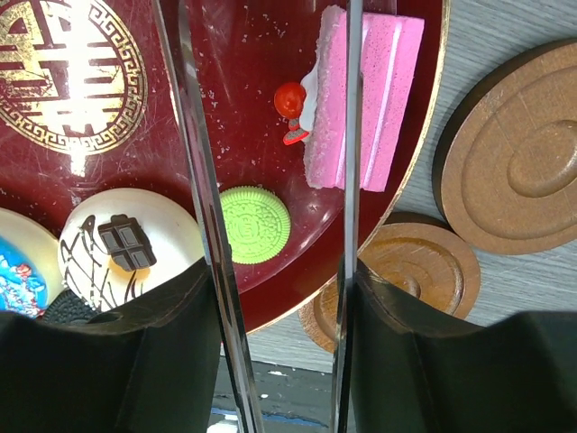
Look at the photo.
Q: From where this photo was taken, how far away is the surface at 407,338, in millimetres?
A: about 57 millimetres
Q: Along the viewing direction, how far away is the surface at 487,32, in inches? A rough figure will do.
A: about 6 inches
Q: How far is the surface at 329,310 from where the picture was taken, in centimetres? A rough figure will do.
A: about 21 centimetres
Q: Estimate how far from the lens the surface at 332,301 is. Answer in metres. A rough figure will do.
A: about 0.21 metres
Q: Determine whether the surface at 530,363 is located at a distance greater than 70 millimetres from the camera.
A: no
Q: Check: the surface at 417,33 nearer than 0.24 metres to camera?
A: yes
